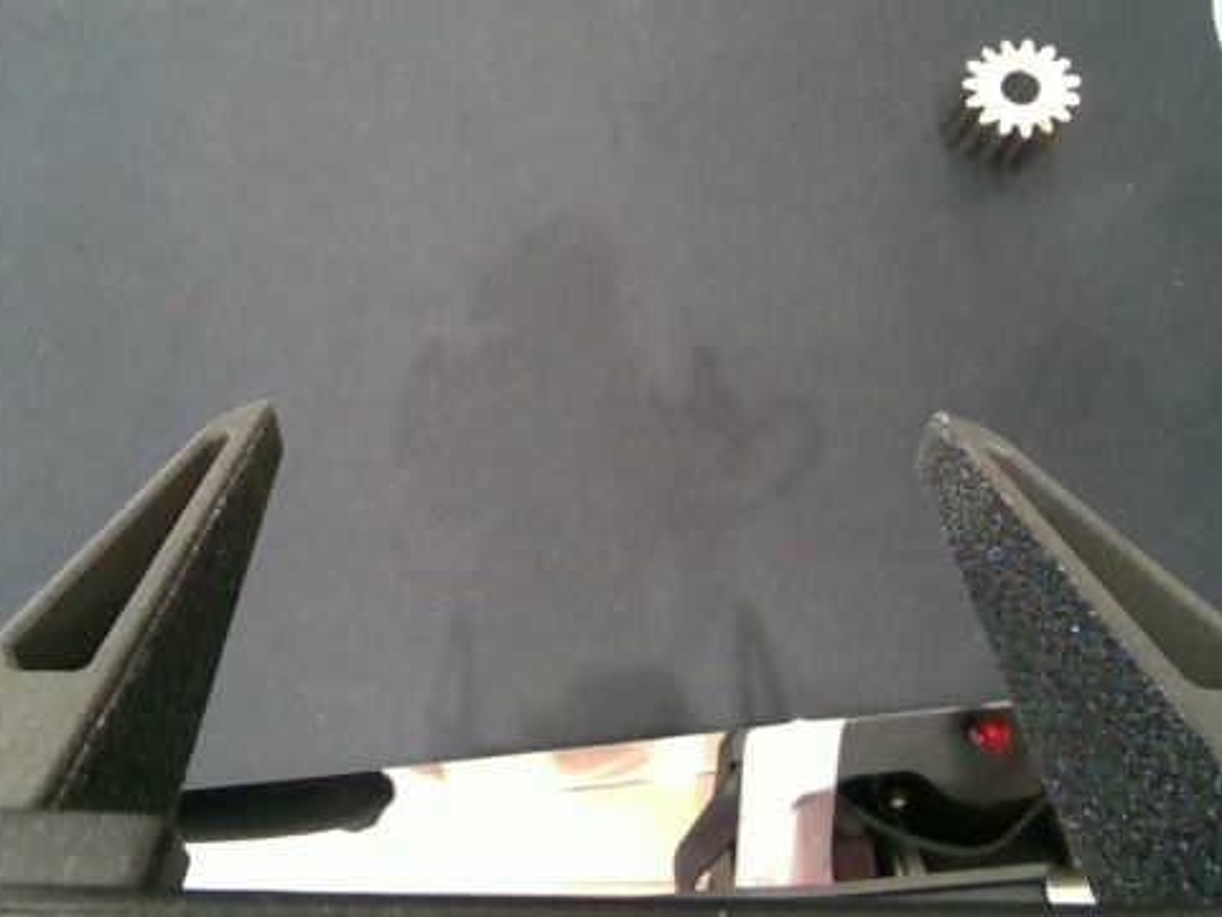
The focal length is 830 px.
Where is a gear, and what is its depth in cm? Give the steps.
Location: (1017, 100)
Edge pixels: (962, 84), (1057, 122)
Apparent size = √((1057 − 962)² + (122 − 84)²) = 102 px
True size ≈ 3.8 cm
Depth = focal length × true size / apparent size = 830 × 3.8 / 102 = 30.9 cm
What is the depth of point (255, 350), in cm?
34.7
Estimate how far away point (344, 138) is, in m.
0.364
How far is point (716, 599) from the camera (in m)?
0.313
